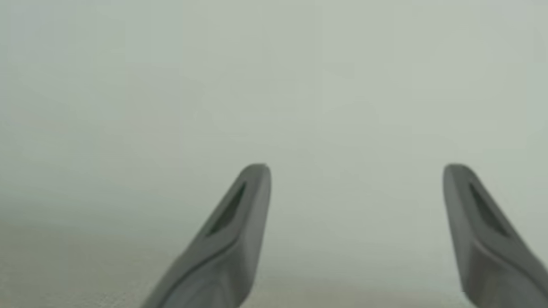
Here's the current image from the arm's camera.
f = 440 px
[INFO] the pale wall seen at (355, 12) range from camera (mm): 529
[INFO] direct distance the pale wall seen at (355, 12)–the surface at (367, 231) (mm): 298
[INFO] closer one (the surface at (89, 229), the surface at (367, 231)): surface at (367, 231)
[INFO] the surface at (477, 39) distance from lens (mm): 497
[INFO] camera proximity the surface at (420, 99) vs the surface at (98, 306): surface at (98, 306)
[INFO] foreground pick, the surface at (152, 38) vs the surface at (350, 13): surface at (350, 13)
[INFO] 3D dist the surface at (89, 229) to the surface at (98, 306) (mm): 381
